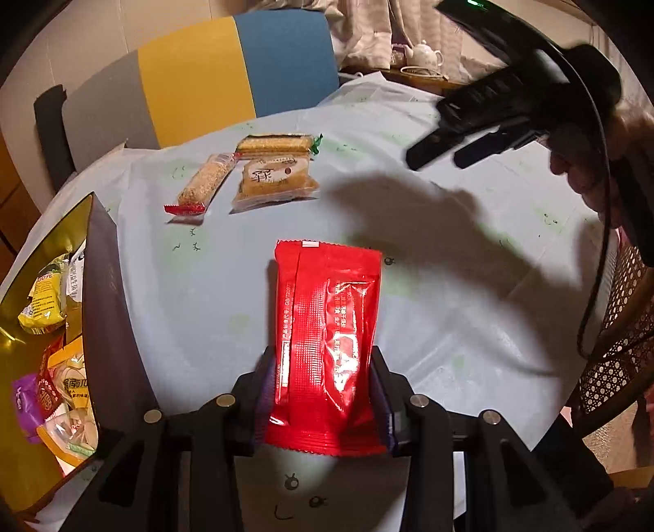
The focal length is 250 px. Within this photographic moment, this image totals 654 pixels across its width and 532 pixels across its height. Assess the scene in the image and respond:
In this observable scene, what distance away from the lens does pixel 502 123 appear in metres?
0.086

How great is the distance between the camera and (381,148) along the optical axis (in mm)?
275

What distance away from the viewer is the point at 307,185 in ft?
0.643

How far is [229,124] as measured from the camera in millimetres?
734

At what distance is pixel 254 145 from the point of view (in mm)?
250

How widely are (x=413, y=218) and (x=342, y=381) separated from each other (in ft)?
0.487

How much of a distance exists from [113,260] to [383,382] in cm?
22.4

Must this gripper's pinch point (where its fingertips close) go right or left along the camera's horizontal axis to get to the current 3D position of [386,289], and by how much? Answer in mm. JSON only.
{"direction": "right", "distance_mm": 41}

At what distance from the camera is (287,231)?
0.184 metres

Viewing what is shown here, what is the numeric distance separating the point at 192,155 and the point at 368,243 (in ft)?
0.962

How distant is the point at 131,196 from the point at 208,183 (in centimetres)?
15.5

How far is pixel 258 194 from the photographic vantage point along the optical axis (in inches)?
7.47

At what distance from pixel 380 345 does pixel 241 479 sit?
0.334ft

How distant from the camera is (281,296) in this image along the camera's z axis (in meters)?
0.122

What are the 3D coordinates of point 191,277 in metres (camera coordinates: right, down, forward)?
(-0.092, -0.006, 0.160)

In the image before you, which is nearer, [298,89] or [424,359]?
[424,359]

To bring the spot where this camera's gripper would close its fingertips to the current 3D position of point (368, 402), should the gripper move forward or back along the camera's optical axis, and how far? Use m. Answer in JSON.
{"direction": "back", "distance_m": 0.031}

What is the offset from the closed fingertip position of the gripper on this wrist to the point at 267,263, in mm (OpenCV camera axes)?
(-35, -49, 34)

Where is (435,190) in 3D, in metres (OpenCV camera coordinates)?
(0.114, -0.095, 0.219)

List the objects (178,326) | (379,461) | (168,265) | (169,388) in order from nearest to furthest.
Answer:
1. (379,461)
2. (169,388)
3. (178,326)
4. (168,265)

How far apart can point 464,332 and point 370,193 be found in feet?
0.476

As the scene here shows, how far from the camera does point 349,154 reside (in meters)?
0.264

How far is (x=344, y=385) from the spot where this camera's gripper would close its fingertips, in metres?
0.032

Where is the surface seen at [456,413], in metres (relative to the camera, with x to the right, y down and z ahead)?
(0.046, 0.044, 0.068)

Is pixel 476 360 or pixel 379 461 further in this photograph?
pixel 476 360

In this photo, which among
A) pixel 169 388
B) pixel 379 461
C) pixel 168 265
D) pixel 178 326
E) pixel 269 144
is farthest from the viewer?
pixel 269 144
